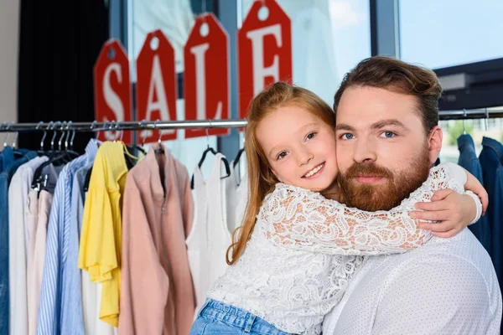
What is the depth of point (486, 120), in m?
2.05
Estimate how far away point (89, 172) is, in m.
2.15
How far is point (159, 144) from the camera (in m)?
2.30
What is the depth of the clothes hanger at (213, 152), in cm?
226.0
